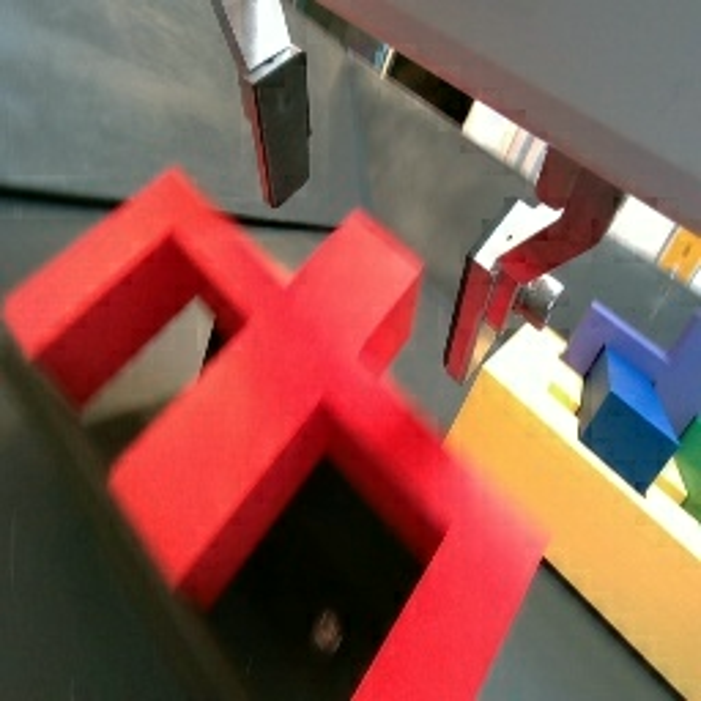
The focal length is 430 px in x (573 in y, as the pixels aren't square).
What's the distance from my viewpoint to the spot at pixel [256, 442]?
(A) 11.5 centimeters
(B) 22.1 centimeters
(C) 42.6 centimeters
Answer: (A)
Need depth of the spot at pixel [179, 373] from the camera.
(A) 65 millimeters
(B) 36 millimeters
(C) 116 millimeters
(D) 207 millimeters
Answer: (D)
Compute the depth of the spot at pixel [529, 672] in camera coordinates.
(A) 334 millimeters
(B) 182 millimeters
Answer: (B)
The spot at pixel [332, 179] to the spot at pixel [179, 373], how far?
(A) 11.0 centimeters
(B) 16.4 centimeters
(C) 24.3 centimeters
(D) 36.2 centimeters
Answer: (D)
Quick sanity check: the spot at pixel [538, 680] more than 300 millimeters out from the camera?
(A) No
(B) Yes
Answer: (A)
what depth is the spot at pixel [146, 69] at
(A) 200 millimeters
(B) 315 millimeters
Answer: (B)
